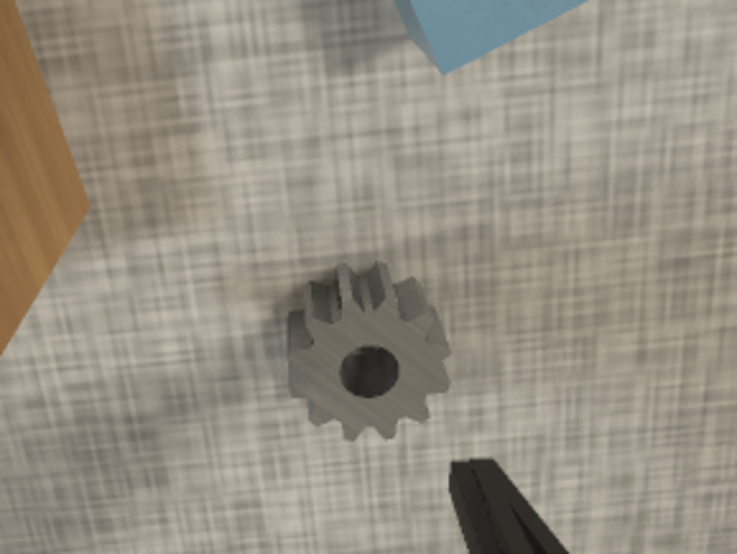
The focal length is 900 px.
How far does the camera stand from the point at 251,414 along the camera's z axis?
7.23 inches

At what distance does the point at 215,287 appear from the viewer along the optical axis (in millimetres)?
172

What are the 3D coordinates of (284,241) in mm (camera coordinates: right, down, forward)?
(-16, -7, 170)

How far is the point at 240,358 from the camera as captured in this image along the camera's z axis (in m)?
0.178

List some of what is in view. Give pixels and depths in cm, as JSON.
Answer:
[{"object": "gear", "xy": [371, 374], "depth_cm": 17.3}]

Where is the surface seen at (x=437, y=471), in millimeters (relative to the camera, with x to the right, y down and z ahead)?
(15, 42, 193)

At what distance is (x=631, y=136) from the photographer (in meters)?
0.168

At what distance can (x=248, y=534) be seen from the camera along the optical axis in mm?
196

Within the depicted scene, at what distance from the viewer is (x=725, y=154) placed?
0.561ft

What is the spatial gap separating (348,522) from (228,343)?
0.167 feet

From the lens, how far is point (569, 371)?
18.6cm

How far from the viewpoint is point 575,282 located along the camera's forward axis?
178mm
